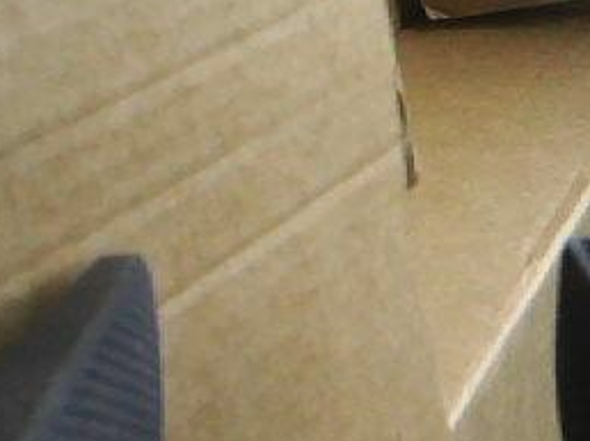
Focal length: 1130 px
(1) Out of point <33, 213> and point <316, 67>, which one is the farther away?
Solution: Point <316, 67>.
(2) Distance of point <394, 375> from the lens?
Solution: 15.5 cm.
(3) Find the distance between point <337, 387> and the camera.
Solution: 14.8 cm.
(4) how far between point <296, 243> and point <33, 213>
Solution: 3.6 cm.
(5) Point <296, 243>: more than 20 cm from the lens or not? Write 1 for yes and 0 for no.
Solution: 0
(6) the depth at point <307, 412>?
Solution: 14.5 cm.
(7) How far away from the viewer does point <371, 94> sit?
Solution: 14.5 cm.
